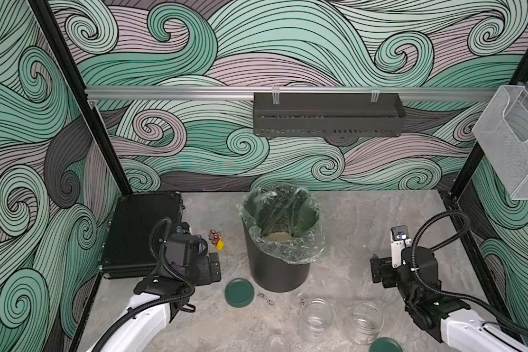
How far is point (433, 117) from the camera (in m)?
1.04
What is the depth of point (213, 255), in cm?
80.9
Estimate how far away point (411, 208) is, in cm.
120.4
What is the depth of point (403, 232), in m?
0.74
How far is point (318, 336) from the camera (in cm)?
86.6
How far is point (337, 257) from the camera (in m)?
1.06
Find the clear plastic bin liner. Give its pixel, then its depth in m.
(286, 223), 1.009 m
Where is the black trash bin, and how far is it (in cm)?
(273, 273), 95.3 cm
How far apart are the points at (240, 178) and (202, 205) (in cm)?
16.3
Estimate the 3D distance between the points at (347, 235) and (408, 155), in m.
0.35
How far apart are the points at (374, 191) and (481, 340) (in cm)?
78.0
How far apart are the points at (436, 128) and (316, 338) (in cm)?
74.3
